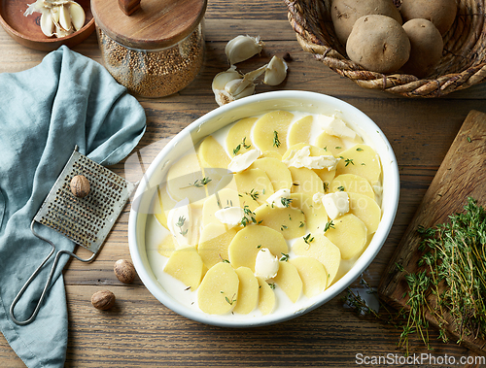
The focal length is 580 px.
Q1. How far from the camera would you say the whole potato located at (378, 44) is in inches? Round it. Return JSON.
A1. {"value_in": 23}

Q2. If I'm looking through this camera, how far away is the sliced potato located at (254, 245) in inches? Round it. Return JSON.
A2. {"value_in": 24}

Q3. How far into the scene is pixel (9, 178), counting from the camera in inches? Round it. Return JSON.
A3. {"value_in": 25}

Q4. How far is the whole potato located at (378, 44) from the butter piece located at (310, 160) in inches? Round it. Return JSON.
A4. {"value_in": 5}

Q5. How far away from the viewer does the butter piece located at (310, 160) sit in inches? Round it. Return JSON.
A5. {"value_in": 24}

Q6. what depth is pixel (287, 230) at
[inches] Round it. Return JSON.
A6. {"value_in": 24}

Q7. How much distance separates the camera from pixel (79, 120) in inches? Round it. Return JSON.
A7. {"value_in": 26}

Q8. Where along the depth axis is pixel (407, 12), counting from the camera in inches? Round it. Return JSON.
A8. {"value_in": 25}

